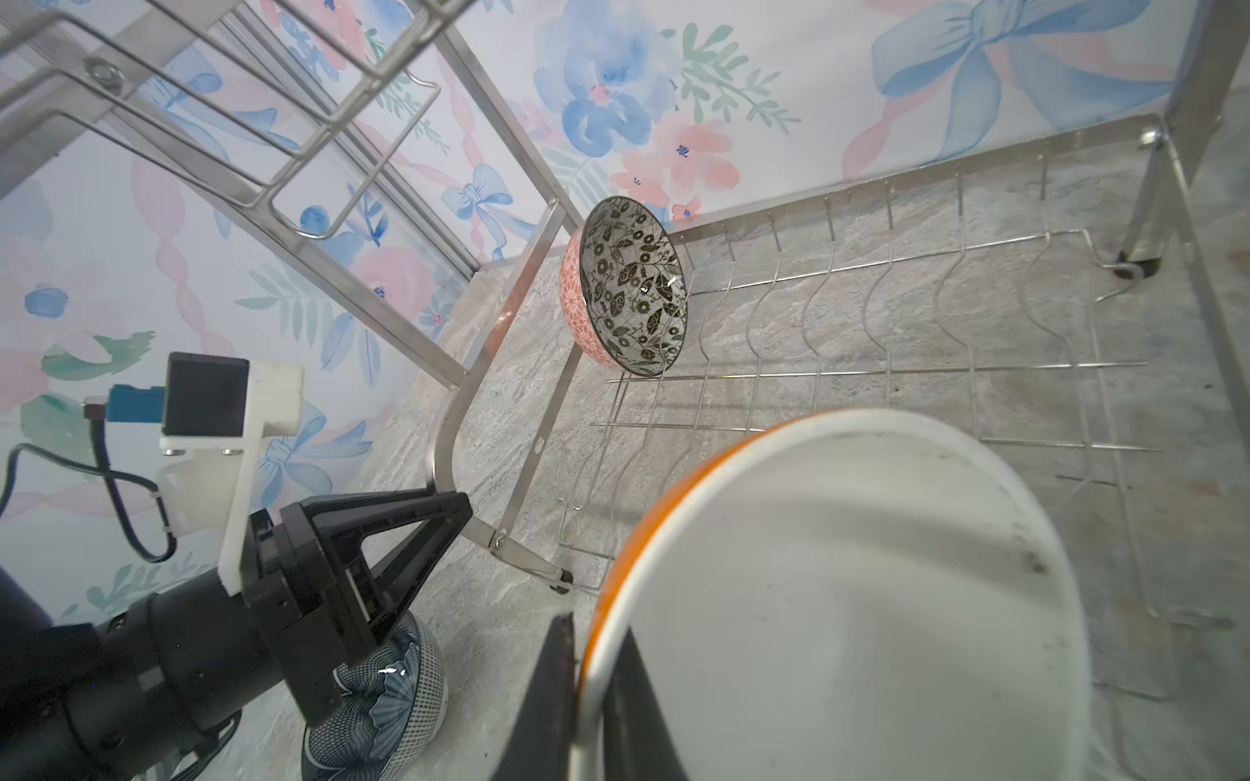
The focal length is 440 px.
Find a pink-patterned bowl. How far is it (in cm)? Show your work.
Pixel: (622, 280)
Opposite edges: (623, 197), (623, 368)
Size in pixels = 368 - 197 = 171 px
Real size ~ 11.3 cm
Depth = focal length * real size / size in pixels = 440 * 11.3 / 171 = 29.1 cm
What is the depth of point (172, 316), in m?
0.507
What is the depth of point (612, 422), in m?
0.388
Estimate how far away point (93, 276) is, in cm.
45.7
